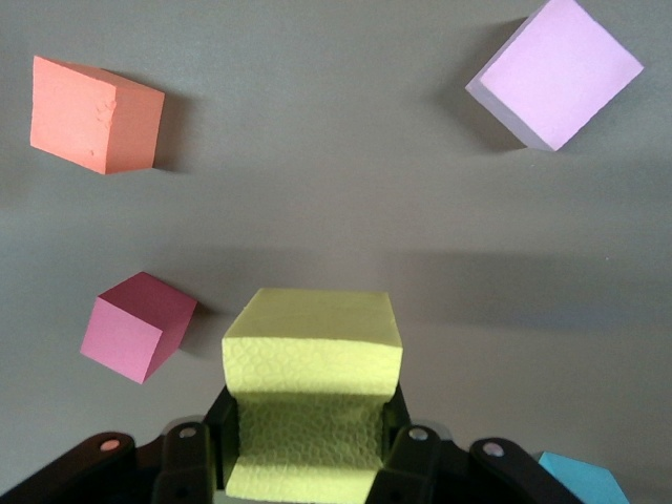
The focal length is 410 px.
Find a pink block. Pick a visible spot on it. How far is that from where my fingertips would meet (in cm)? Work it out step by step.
Where the fingertips would meet: at (313, 410), depth ~ 16.4 cm
Pink block: at (561, 67), depth ~ 22.4 cm
Forward = object depth - fingertip depth = 22.4 - 16.4 = 6.0 cm
Right of the fingertips ~ 13.4 cm
Down from the fingertips ~ -16.7 cm
Total distance = sqrt(forward**2 + right**2 + down**2) = sqrt(6.0**2 + 13.4**2 + (-16.7)**2) = 22.2 cm
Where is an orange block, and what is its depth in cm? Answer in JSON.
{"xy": [97, 118], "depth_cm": 27.4}
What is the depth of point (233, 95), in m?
0.31
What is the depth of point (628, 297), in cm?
31.5
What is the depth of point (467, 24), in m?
0.28
